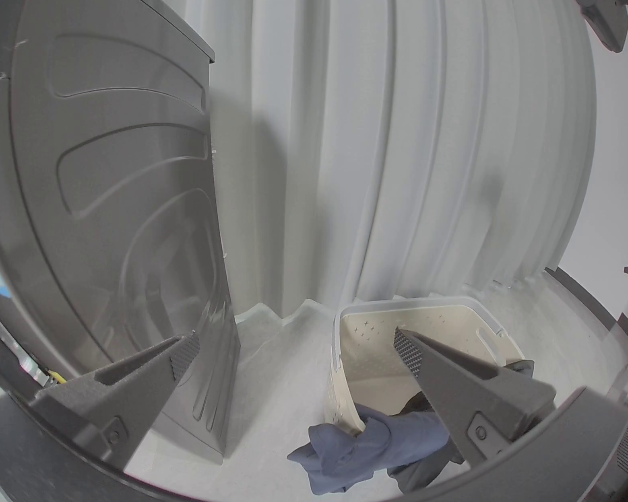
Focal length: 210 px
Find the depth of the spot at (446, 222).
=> 27.9 inches.
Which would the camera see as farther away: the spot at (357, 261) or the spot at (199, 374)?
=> The spot at (357, 261).
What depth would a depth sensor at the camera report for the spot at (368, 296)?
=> 34.4 inches.
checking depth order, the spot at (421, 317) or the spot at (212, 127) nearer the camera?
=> The spot at (212, 127).
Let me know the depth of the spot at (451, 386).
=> 2.5 inches.
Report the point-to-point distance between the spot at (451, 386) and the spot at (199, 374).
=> 14.9 inches.
